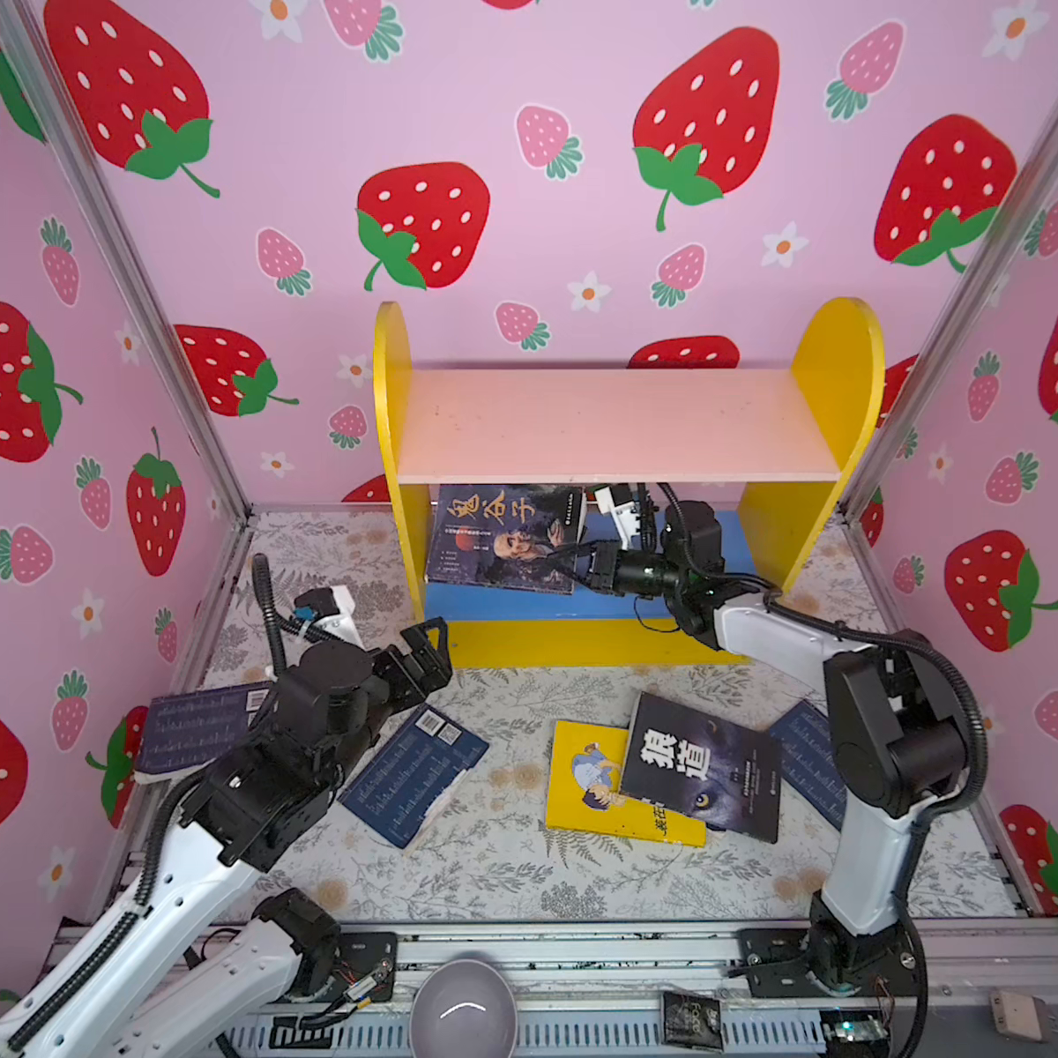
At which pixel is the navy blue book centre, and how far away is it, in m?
(429, 754), 0.919 m
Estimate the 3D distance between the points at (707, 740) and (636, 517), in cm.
33.0
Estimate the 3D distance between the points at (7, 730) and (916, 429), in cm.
137.0
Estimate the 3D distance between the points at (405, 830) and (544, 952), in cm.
22.6
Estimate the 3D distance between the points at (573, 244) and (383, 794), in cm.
81.2
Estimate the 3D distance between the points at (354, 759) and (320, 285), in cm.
71.7
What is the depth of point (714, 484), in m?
1.252
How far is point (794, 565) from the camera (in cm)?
82.9
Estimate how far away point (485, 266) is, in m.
0.931
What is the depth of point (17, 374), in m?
0.720
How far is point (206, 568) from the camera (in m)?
1.193
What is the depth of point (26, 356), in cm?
73.4
